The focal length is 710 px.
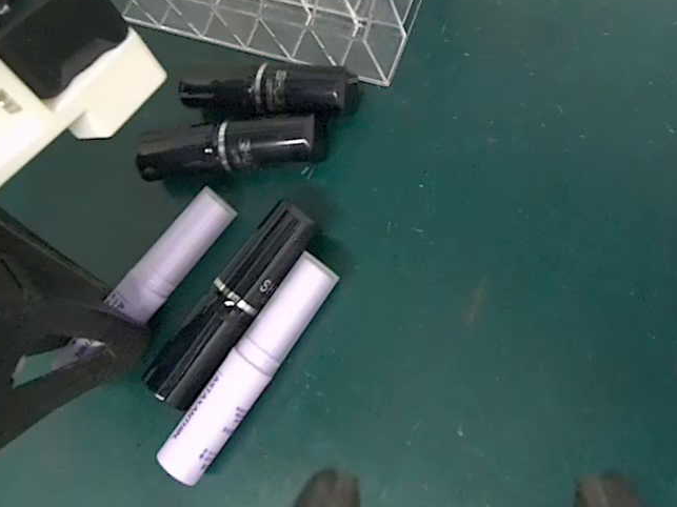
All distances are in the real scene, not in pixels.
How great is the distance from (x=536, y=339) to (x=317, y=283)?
0.277 feet

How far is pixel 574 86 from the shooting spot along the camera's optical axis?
281 millimetres

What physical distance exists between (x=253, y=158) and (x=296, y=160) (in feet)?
0.060

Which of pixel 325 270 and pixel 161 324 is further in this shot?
pixel 161 324

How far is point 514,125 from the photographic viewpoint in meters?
0.284

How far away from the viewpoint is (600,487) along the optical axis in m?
0.096

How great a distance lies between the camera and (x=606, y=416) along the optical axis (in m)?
0.249

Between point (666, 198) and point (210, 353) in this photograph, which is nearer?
point (666, 198)

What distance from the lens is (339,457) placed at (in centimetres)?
27.4

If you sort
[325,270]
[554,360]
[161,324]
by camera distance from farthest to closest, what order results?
[161,324]
[325,270]
[554,360]

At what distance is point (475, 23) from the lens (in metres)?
0.302

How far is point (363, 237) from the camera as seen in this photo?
0.292m

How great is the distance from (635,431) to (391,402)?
86 millimetres

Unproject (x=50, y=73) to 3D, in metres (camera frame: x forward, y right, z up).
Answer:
(0.206, -0.078, 0.048)

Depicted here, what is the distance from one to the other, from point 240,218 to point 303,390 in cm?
7.3

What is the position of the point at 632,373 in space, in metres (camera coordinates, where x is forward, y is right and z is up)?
(0.249, 0.105, -0.039)

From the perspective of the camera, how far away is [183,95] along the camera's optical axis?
0.326 metres

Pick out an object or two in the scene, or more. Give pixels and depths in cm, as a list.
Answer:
- organizer (271, 11): 33.1 cm
